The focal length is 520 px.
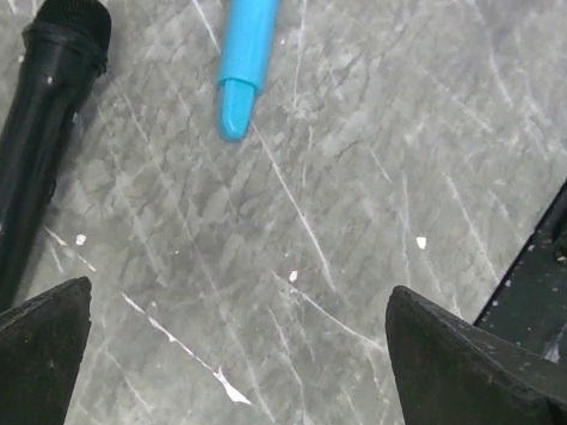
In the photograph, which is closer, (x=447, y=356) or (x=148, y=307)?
(x=447, y=356)

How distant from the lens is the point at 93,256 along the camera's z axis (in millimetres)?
317

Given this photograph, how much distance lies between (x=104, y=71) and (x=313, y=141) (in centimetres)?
15.1

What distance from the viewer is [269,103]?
373mm

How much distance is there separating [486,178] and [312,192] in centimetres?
15.3

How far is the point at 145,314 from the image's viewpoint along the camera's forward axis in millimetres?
321

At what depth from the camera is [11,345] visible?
0.098m

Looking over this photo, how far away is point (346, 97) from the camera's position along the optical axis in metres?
0.395

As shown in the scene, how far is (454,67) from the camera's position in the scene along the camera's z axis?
1.418 feet

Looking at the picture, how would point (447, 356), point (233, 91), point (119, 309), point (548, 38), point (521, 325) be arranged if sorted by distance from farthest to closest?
point (548, 38) > point (521, 325) > point (233, 91) > point (119, 309) > point (447, 356)

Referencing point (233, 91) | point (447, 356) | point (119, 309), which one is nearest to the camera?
point (447, 356)

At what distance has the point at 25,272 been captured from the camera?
0.302 meters

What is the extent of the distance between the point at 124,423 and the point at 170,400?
30mm

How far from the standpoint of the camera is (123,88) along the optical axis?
13.41 inches

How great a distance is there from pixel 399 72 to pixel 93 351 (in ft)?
0.997

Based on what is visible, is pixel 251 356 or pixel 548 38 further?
pixel 548 38

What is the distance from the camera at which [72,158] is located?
32.3 centimetres

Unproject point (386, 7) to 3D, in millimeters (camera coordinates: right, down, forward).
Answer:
(81, -163, 420)

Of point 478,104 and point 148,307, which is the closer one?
point 148,307

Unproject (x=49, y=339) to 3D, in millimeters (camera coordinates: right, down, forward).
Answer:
(-55, 30, 116)

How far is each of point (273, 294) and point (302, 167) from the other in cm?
9.3

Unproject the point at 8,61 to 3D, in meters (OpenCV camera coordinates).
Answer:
(-0.174, -0.095, 0.319)

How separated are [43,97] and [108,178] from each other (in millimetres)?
64
